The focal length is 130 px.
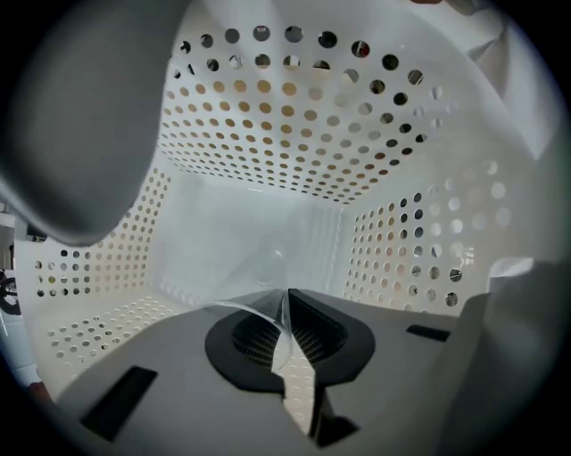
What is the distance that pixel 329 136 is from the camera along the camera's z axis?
0.09m

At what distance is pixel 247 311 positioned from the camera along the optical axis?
6.8 centimetres

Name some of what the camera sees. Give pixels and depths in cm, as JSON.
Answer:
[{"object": "basket", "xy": [293, 134], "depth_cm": 9.8}]

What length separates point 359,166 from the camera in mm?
113

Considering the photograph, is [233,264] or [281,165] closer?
[281,165]

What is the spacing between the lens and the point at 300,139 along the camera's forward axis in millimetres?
102

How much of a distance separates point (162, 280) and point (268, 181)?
0.25 metres

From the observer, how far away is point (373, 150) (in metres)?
0.09

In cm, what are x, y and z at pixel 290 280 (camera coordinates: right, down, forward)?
(0.8, 8.5, 19.6)

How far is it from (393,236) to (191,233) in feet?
0.90

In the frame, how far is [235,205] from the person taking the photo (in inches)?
8.09

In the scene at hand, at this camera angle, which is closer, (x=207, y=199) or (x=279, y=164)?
(x=279, y=164)

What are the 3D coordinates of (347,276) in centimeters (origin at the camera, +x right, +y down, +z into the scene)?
(9.0, 7.5, 17.8)

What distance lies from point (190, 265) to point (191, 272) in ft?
0.03

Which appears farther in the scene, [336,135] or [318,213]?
[318,213]

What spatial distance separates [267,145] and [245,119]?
3.2 cm

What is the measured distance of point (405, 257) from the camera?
93 mm

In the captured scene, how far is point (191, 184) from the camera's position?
20.4 cm
